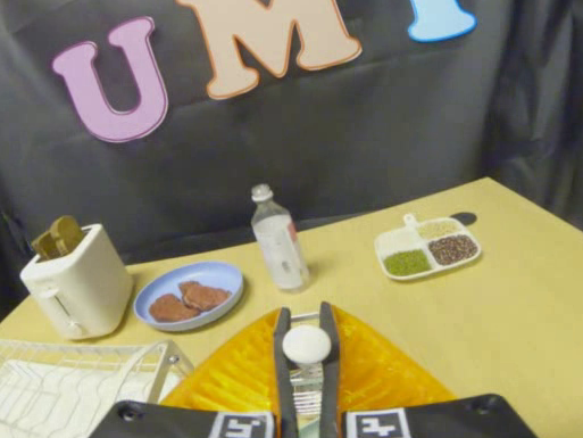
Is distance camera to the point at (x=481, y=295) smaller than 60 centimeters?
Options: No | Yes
Yes
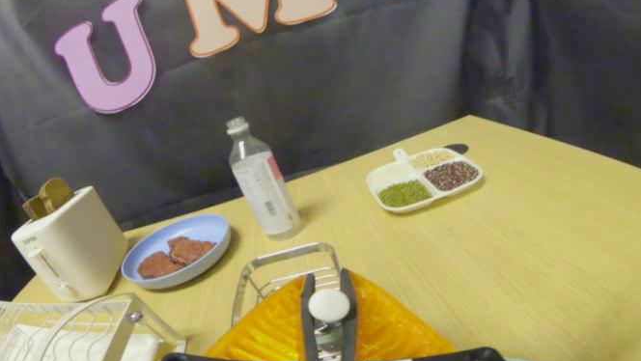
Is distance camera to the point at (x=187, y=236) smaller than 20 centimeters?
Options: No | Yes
No
